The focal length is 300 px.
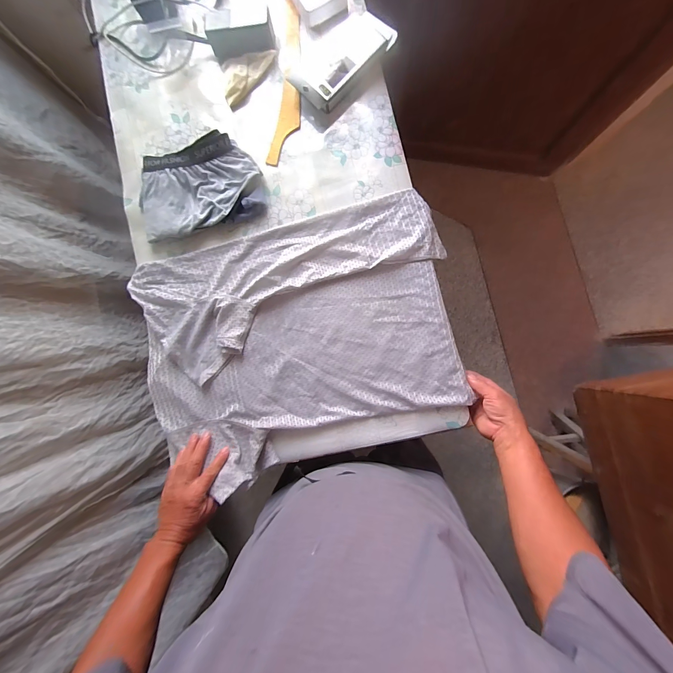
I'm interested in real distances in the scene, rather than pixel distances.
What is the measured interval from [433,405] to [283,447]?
0.969 feet

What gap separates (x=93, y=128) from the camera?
3.514ft

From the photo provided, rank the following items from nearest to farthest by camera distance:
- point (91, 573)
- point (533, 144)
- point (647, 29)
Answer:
point (91, 573) → point (647, 29) → point (533, 144)

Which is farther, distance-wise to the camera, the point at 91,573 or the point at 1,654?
the point at 91,573

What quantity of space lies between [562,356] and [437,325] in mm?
1172

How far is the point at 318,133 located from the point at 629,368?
145.3 centimetres

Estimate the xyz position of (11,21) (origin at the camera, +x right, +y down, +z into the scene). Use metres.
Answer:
(-0.884, -0.856, 0.825)

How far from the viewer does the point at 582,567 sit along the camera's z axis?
1.007 ft

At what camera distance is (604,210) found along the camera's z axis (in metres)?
1.420

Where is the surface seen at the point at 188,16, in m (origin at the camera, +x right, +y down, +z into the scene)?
(-0.331, -0.714, 0.677)

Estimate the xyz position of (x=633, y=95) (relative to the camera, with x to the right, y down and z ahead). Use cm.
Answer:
(103.5, -83.9, 105.7)

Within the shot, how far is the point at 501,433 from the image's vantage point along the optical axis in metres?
0.513

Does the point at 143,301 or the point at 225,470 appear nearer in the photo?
the point at 225,470

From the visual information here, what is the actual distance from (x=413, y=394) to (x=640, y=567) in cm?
78.0

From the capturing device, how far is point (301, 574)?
27.5 cm

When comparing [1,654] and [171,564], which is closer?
[171,564]

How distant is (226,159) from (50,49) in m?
0.880

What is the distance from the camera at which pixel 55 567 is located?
2.081 feet

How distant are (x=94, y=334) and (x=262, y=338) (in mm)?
594

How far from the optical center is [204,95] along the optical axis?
2.199 feet

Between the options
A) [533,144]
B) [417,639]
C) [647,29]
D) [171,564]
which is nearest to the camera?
[417,639]

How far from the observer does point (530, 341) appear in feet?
4.587

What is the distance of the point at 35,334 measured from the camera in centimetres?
69.7
